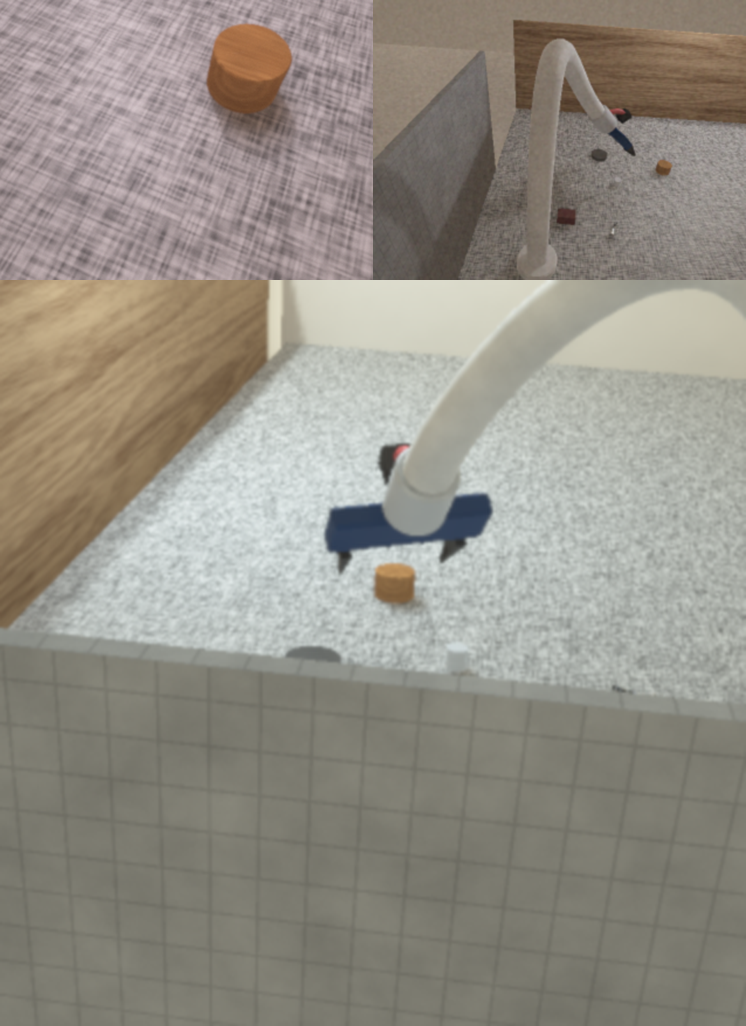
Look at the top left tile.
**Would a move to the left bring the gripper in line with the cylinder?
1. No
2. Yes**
1.

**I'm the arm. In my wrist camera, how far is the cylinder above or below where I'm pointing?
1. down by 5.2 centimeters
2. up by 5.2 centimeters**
2.

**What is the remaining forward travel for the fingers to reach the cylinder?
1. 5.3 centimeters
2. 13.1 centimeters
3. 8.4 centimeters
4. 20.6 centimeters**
2.

